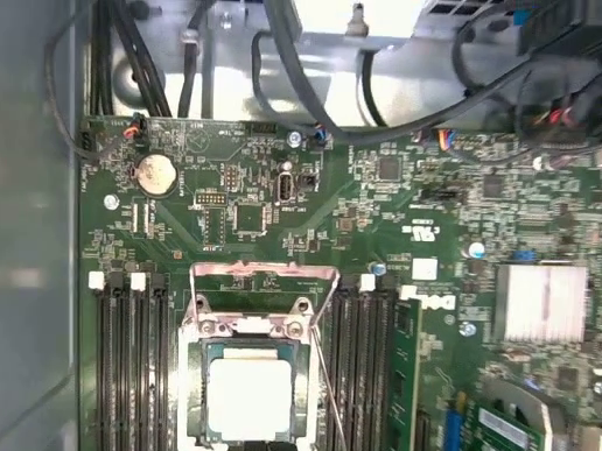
- Looking at the picture, what's the actual width of the finned heat sink at (x=543, y=302)?
- 4.9 centimeters
- Depth reading at the finned heat sink at (x=543, y=302)?
- 24.9 centimeters
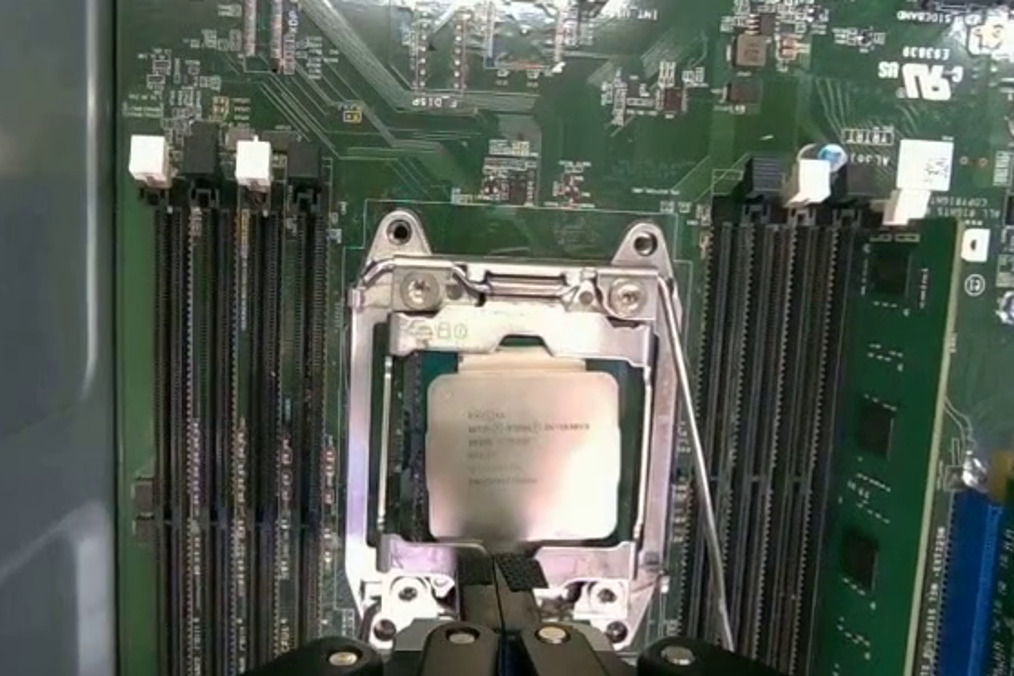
- Looking at the picture, what's the actual width of the cpu at (x=524, y=457)?
- 4.4 centimeters
- Depth reading at the cpu at (x=524, y=457)?
- 16.3 centimeters
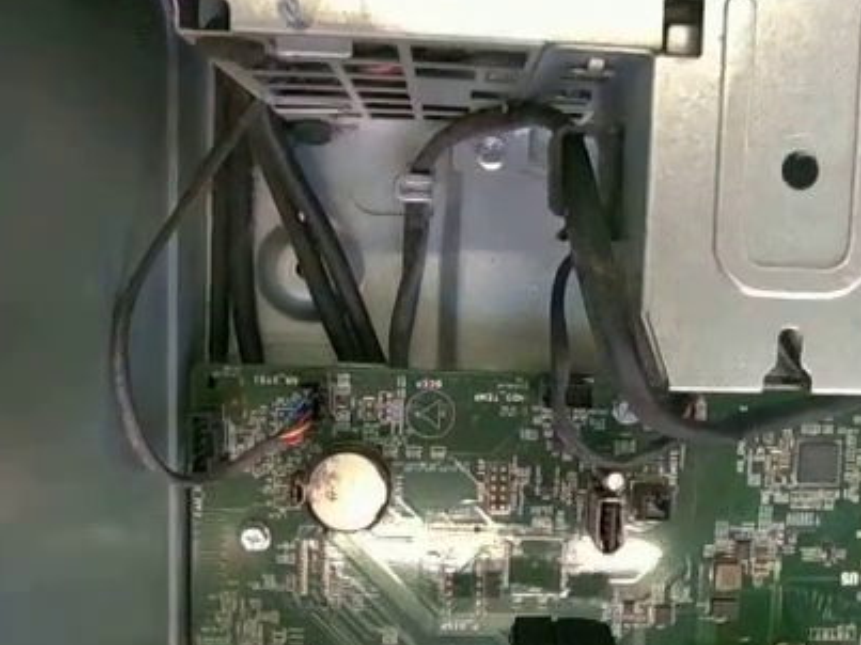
- Looking at the picture, what's the actual width of the coin battery at (x=342, y=485)?
- 2.1 centimeters
- Depth reading at the coin battery at (x=342, y=485)?
- 21.2 centimeters
